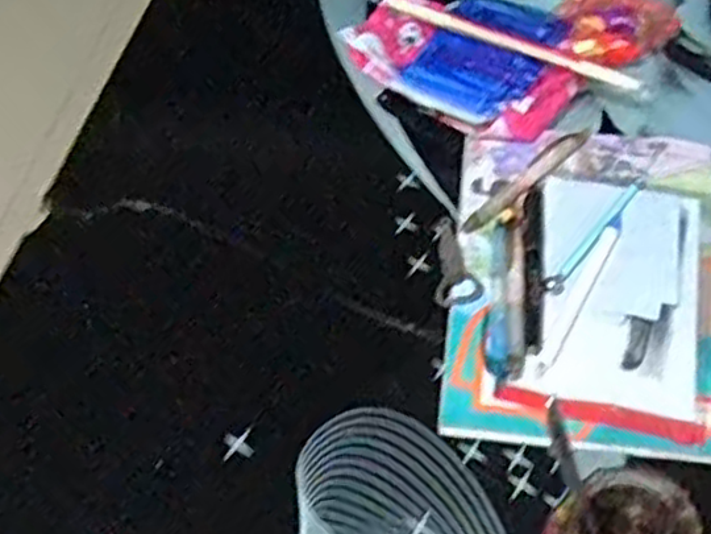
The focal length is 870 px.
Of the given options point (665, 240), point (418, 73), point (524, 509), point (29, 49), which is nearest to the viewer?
point (524, 509)

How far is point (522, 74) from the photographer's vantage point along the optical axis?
68.2cm

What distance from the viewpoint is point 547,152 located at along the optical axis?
0.642 m

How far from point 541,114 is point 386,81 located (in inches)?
4.86

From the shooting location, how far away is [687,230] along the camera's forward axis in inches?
23.48

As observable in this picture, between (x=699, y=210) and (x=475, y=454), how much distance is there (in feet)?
0.808

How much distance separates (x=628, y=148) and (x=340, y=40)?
247 millimetres

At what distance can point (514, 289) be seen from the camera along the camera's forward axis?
1.875 ft

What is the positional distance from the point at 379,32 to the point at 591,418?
0.368m

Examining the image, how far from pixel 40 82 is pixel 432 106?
1.367 meters

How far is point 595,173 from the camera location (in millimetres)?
636

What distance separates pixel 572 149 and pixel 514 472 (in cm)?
25.4

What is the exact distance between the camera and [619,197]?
2.016ft

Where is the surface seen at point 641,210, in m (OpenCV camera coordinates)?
(0.202, -0.040, 0.606)

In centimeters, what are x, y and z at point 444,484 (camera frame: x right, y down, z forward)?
(5.3, 12.9, 51.3)

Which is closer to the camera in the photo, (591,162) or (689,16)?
(591,162)

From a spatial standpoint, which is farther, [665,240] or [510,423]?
[665,240]

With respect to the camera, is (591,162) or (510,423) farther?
(591,162)

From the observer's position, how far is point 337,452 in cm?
52.4

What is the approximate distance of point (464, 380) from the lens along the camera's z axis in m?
0.536

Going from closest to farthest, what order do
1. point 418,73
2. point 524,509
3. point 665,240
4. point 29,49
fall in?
1. point 524,509
2. point 665,240
3. point 418,73
4. point 29,49

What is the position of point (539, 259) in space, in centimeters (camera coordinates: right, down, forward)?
(12.5, -0.5, 58.4)

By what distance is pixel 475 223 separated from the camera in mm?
610
